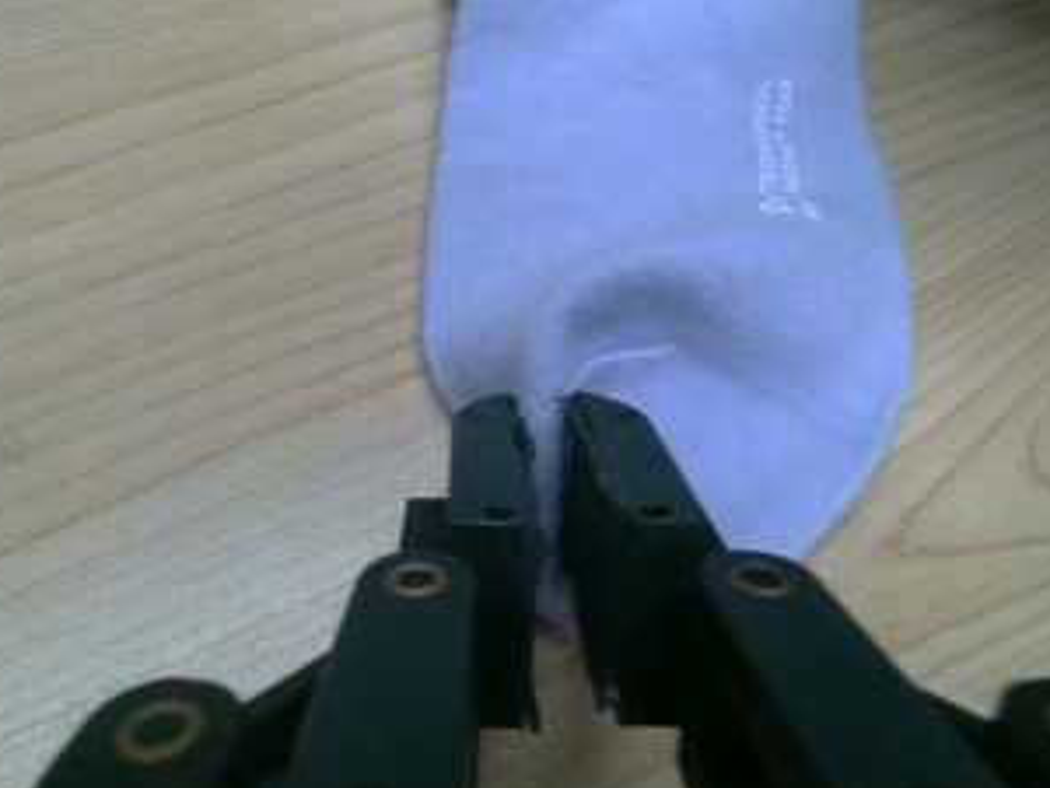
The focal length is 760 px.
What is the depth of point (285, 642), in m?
0.10
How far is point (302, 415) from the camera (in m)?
0.12
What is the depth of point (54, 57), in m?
0.15
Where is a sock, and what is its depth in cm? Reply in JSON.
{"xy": [670, 274], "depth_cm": 10.7}
